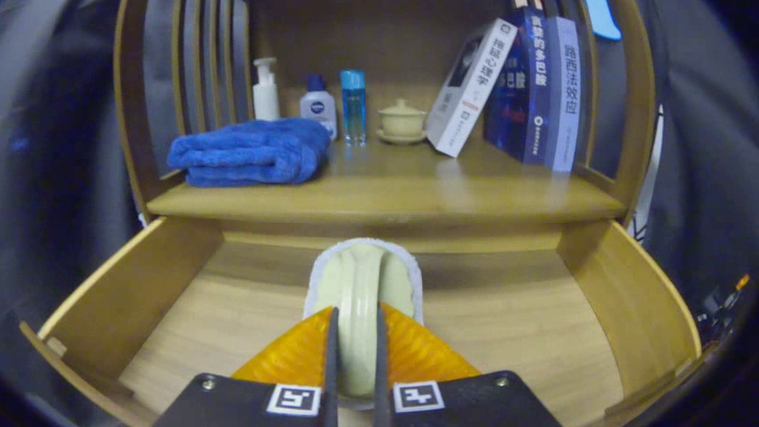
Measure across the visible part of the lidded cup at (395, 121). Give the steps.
True span ≈ 7.2 cm
Edge pixels: (379, 119), (424, 125)
Apparent span = √((424 - 379)² + (125 - 119)²) = 45 px
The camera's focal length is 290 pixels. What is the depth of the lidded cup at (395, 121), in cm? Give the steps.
Depth = focal length × true span / apparent span = 290 × 7.2 / 45 = 46.4 cm
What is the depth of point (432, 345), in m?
0.096
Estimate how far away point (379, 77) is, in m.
0.506
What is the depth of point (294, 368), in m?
0.082
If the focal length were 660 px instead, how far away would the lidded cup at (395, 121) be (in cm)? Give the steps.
Depth = focal length × true span / apparent span = 660 × 7.2 / 45 = 105.6 cm
